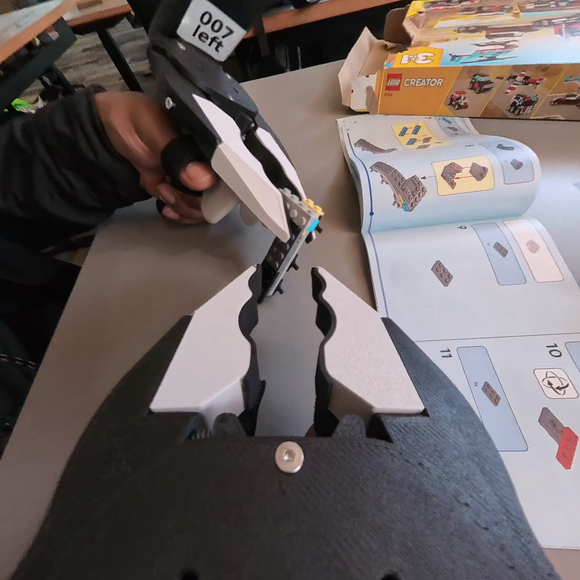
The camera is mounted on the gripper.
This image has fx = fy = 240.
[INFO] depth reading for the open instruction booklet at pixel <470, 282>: 172 mm.
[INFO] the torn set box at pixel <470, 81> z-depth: 243 mm.
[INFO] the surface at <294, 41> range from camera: 720 mm.
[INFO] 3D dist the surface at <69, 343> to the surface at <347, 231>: 254 mm.
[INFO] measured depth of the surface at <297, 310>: 187 mm.
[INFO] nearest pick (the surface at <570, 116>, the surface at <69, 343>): The surface at <69, 343>.
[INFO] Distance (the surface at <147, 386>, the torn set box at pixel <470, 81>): 367 mm.
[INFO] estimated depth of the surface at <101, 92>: 187 mm.
